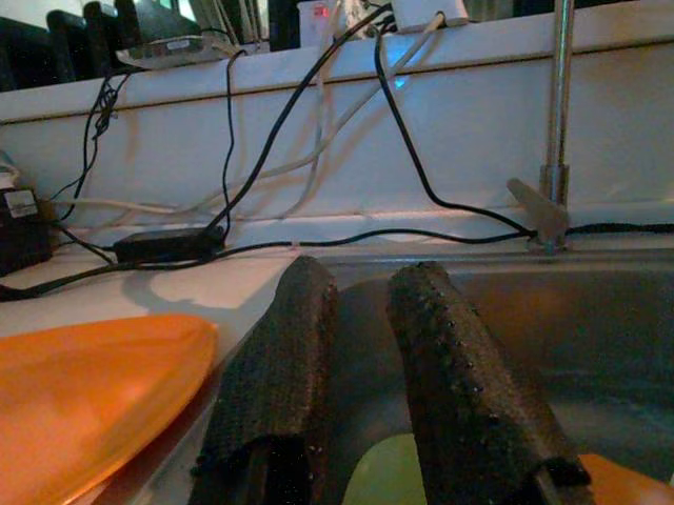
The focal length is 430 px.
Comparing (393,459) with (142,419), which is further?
(393,459)

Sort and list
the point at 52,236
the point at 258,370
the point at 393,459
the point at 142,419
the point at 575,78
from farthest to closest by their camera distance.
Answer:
the point at 52,236 → the point at 575,78 → the point at 393,459 → the point at 142,419 → the point at 258,370

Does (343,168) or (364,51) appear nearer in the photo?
(364,51)

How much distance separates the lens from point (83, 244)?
58.4cm

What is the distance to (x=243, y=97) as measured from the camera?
1.676ft

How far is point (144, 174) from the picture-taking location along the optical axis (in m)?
0.578

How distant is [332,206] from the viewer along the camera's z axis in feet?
1.772

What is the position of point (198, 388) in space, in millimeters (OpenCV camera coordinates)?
(-79, 81, 242)

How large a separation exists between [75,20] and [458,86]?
0.564 m

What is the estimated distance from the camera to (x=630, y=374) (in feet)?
1.374

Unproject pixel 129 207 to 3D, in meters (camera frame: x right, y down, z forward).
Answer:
(-0.292, -0.055, 0.595)

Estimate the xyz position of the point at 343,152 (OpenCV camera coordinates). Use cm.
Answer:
(0.9, -11.4, 50.8)

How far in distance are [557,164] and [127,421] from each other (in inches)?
17.02

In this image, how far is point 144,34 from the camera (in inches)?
22.76

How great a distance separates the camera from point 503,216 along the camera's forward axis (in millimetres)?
481

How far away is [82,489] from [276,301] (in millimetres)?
154

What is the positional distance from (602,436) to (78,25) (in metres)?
0.847

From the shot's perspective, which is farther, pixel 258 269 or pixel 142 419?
pixel 258 269

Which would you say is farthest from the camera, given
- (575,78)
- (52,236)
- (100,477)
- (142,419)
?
(52,236)

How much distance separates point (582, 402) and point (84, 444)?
0.444m

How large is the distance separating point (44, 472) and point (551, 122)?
47.9 cm

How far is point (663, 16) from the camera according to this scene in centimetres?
40.0

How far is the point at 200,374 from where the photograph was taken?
0.255m
